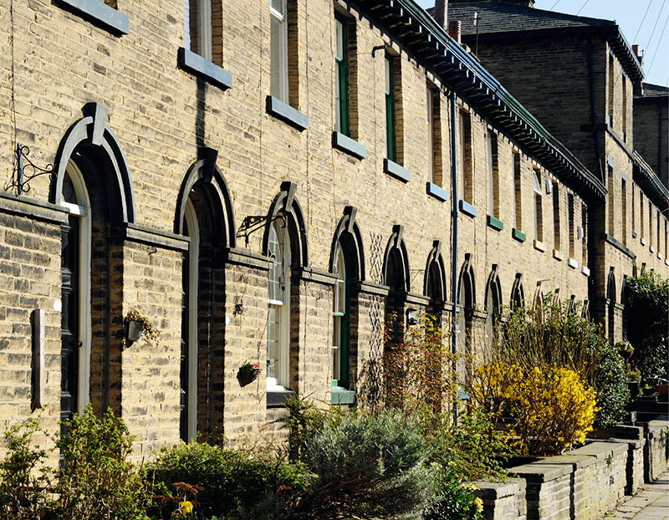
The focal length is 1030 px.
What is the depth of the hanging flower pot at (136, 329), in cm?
943.8
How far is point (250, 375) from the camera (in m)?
11.688
